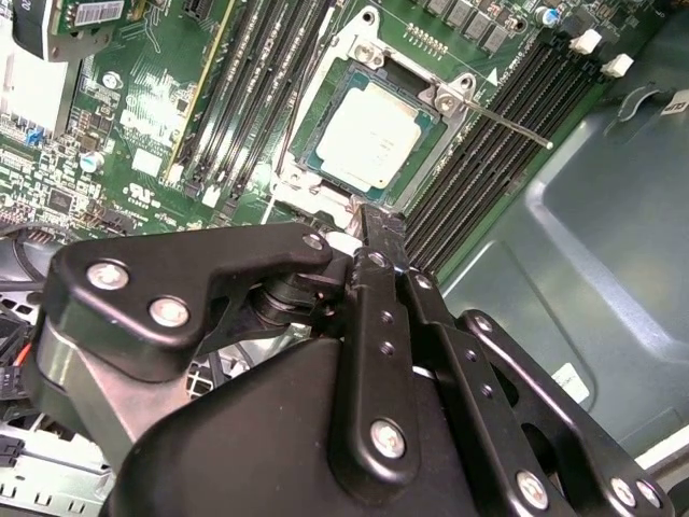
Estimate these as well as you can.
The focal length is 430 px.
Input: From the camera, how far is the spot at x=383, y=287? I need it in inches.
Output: 4.4 inches.
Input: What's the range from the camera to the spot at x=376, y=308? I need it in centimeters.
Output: The camera is 9.8 centimeters from the spot at x=376, y=308.
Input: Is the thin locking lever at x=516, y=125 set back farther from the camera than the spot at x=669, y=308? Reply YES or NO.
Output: YES.
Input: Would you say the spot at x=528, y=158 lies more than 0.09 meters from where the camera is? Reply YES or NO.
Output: YES.
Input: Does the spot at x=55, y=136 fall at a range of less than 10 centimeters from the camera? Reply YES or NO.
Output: NO.
